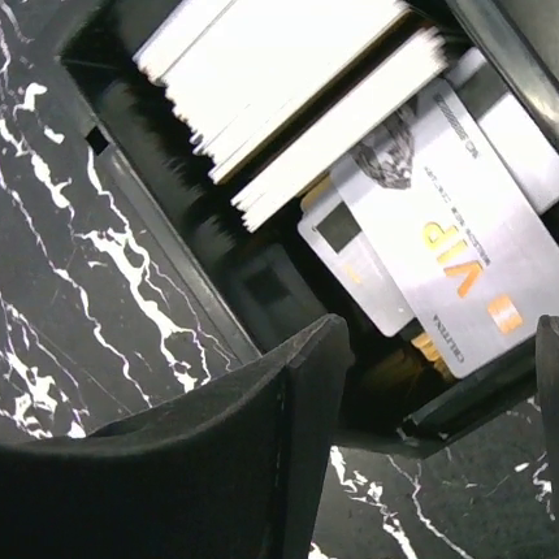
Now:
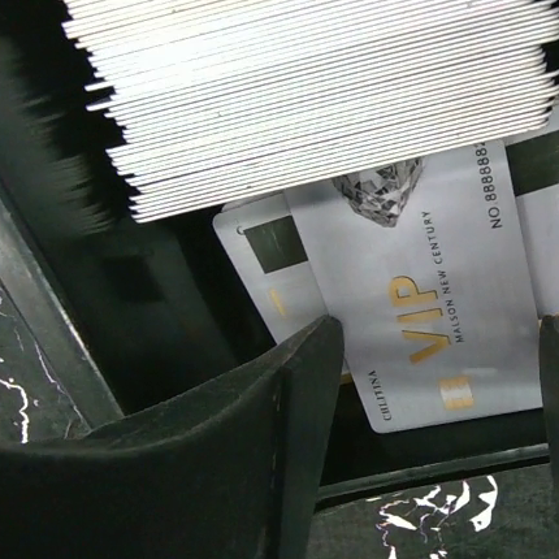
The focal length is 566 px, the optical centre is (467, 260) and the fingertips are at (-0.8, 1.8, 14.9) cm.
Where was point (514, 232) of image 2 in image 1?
[489, 153]
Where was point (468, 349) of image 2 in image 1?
[498, 268]
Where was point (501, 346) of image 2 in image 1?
[522, 257]
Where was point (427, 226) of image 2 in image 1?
[431, 177]
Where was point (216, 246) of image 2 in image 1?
[305, 246]
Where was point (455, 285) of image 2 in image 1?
[466, 215]
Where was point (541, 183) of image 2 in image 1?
[486, 106]
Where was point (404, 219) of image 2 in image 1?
[415, 178]
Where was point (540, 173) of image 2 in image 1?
[481, 98]
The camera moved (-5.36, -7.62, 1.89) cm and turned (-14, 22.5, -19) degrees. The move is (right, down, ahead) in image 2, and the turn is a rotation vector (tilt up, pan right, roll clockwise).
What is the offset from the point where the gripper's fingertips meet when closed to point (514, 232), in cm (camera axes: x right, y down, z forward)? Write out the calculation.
Same point in image 1: (489, 153)
Lens distortion: small
Corrected for the turn = (489, 153) rotated by (14, -22.5, 19) degrees = (319, -34)
Parallax in y = -34 - 232 = -266 px
Pixels from centre = -34 - 260 = -294 px
Depth = (focal length * move down - pixels from centre * move ahead) / parallax = (566 * (-7.62) - (-294) * 1.89) / (-266) = (-4312.92 - (-555.66)) / (-266) = -3757.26 / (-266) = 14.1 cm
Right of the camera = (x - centre x) * depth / focal length = (514 - 467) * 14.1 / 566 = 1.2 cm
Down from the camera = (y - centre y) * depth / focal length = (232 - 260) * 14.1 / 566 = -0.7 cm
Offset = (right, down, depth) - fingertips = (1.2, -0.7, 14.1) - (-0.8, 1.8, 14.9) = (2.0, -2.5, -0.8) cm
Between the fingers? no
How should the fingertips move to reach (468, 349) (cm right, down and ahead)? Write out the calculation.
Same point in image 1: (498, 268)
Lens distortion: small
Corrected for the turn = (498, 268) rotated by (14, -22.5, 19) degrees = (289, 96)
Parallax in y = 96 - 349 = -253 px
Pixels from centre = 96 - 260 = -164 px
Depth = (focal length * move down - pixels from centre * move ahead) / parallax = (566 * (-7.62) - (-164) * 1.89) / (-253) = (-4312.92 - (-309.96)) / (-253) = -4002.96 / (-253) = 15.8 cm
Right of the camera = (x - centre x) * depth / focal length = (468 - 467) * 15.8 / 566 = 0.0 cm
Down from the camera = (y - centre y) * depth / focal length = (349 - 260) * 15.8 / 566 = 2.5 cm
Offset = (right, down, depth) - fingertips = (0.0, 2.5, 15.8) - (-0.8, 1.8, 14.9) = (0.8, 0.7, 0.9) cm
Between the fingers? maybe
